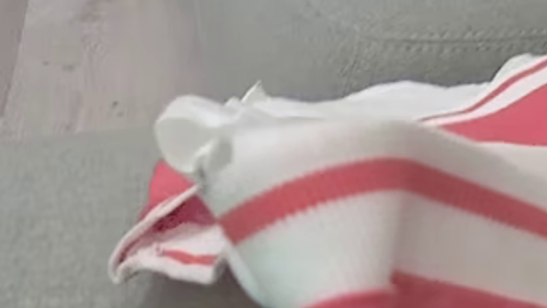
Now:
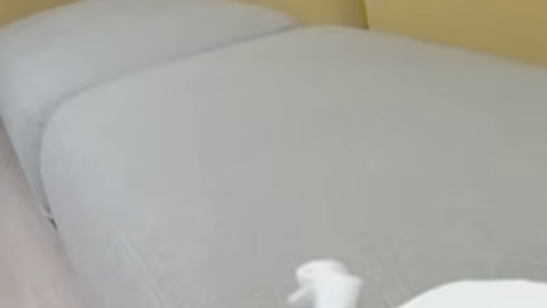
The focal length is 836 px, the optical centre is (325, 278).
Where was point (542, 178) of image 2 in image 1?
out of view
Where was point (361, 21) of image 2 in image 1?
out of view
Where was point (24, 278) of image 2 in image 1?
out of view
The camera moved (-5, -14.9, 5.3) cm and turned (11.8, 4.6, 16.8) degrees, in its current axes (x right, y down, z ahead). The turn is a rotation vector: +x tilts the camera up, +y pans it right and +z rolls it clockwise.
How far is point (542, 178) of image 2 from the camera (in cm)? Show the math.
Same point in image 1: out of view, so can't triangulate
Depth by eye: about 62.7 cm
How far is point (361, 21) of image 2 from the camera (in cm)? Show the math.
Same point in image 1: out of view, so can't triangulate
Depth by eye: about 148.7 cm
